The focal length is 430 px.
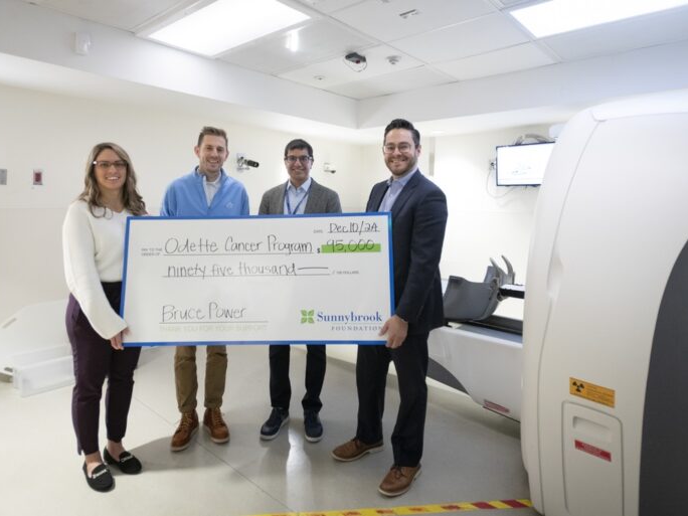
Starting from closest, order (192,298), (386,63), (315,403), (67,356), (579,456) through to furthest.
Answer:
(579,456) < (192,298) < (315,403) < (67,356) < (386,63)

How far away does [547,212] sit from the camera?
60.5 inches

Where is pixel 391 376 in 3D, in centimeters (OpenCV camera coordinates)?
(38, 94, 341)

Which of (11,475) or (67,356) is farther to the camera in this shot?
(67,356)

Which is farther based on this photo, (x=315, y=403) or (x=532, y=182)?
(x=532, y=182)

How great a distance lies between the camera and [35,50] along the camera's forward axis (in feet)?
9.13

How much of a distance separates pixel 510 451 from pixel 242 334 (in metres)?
1.60

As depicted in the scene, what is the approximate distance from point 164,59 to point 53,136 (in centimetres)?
110

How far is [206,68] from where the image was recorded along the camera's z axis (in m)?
3.75

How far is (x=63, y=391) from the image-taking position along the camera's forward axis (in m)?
3.05

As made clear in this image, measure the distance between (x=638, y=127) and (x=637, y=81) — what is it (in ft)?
9.07

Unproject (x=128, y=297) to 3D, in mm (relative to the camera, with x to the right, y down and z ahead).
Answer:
(-930, 169, 1865)

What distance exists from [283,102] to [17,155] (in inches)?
91.0

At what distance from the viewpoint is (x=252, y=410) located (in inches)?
110

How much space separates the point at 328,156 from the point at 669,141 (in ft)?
16.5

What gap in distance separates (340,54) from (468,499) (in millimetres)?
3374

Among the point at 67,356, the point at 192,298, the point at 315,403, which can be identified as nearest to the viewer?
the point at 192,298

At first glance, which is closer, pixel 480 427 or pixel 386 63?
pixel 480 427

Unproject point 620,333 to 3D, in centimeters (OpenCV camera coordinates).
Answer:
(87, 24, 136)

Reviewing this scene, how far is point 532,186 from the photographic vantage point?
492 cm

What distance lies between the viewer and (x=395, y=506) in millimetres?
1898

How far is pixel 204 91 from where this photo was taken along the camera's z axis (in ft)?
12.3

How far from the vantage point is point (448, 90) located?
14.9ft
